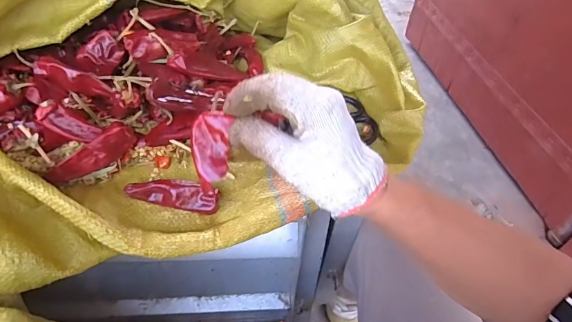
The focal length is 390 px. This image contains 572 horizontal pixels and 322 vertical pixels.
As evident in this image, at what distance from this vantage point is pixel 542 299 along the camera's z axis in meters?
0.297

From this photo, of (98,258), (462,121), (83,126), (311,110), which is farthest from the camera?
(462,121)

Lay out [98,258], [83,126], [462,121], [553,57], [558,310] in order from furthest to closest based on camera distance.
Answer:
[462,121]
[553,57]
[83,126]
[98,258]
[558,310]

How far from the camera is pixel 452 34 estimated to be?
4.602 feet

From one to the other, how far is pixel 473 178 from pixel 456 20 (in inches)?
22.18

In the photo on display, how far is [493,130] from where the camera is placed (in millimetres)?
1281

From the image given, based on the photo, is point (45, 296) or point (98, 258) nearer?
point (98, 258)

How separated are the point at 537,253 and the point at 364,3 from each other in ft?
1.391

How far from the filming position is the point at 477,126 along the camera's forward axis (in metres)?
1.355

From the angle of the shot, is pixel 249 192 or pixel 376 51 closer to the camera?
pixel 249 192

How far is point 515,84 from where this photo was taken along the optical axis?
46.57 inches

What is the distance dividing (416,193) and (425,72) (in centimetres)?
141.5

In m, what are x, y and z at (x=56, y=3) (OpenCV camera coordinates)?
(-0.251, -0.172, 0.427)

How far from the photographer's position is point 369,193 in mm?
280

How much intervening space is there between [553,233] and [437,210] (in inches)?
40.94

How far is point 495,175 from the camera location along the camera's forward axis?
1250mm

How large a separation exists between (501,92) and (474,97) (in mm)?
115

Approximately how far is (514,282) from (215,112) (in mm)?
263

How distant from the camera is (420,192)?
0.306 m

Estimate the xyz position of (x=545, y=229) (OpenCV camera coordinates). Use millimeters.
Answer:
(748, 196, 1127)

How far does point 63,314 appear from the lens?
0.512 meters

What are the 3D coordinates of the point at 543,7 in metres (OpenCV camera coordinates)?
(0.685, -0.409, 1.040)
